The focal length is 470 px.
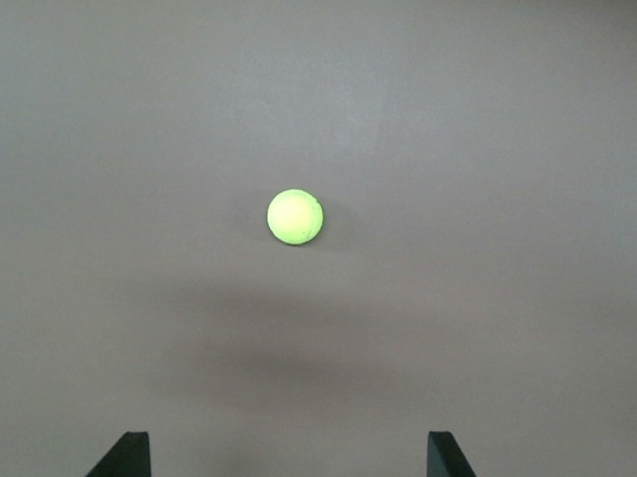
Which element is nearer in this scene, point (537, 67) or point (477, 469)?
point (537, 67)

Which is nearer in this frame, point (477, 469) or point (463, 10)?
point (463, 10)

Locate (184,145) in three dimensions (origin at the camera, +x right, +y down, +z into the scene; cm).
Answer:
(-16.6, -11.4, 58.8)

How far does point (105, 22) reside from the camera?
574 mm

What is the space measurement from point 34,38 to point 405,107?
45.7 centimetres

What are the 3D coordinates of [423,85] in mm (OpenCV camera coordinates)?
(127, -184, 575)

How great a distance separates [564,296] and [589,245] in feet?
0.232

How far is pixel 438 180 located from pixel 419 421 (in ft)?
1.053

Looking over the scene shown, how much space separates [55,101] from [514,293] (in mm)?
626

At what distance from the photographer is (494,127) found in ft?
1.896

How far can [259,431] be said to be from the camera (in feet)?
2.055

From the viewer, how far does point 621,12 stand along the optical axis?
1.839ft

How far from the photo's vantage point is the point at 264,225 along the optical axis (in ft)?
1.960

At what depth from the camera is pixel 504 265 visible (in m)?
0.596

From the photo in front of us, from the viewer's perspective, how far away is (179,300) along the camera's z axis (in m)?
0.610

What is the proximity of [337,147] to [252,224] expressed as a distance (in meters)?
0.143

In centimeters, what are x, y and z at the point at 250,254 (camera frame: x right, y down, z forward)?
(-8.7, 2.2, 60.1)

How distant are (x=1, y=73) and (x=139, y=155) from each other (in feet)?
0.635

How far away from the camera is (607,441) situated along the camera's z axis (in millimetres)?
617

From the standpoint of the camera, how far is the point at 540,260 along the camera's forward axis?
59.4 cm

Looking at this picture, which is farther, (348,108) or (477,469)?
(477,469)
